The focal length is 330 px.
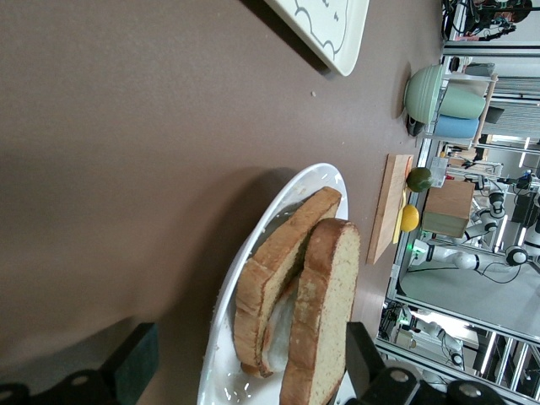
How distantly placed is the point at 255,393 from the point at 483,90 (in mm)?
988

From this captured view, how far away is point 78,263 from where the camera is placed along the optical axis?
0.400 ft

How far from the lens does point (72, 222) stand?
117 millimetres

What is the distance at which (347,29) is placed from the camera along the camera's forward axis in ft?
0.973

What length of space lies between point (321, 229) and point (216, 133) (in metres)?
0.096

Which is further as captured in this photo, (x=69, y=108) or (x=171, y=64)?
(x=171, y=64)

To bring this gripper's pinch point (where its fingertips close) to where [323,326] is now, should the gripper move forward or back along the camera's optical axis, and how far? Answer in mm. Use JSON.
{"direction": "forward", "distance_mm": 48}

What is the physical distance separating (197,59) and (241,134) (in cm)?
5.4

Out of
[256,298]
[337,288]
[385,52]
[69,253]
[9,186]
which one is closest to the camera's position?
[9,186]

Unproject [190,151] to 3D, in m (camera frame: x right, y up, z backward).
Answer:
(-0.041, 0.027, -0.161)

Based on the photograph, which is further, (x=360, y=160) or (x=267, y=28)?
(x=360, y=160)

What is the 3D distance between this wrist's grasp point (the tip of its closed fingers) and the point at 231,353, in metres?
0.082

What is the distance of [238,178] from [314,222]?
2.44 inches

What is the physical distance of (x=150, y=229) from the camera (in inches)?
5.91

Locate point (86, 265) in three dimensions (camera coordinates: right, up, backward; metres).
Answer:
(-0.072, -0.023, -0.125)

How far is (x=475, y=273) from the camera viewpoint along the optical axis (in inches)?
92.12

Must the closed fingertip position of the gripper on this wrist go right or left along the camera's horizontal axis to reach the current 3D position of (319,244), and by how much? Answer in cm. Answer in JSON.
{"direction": "right", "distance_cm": 4.1}

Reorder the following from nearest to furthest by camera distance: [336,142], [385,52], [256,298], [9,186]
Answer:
1. [9,186]
2. [256,298]
3. [336,142]
4. [385,52]

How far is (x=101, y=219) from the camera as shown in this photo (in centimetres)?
12.7

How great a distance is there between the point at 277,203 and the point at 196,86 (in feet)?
0.232

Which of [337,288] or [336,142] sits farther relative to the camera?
[336,142]

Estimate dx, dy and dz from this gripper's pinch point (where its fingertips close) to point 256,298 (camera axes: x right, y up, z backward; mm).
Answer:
(1, 9, -24)

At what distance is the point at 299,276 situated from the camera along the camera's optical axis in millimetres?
229

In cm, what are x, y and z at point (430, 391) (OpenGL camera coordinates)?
(5.0, -5.9, -10.3)

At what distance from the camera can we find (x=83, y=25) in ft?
0.348

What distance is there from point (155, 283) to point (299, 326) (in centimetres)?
9.5

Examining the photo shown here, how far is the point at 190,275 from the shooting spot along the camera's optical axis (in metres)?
0.182
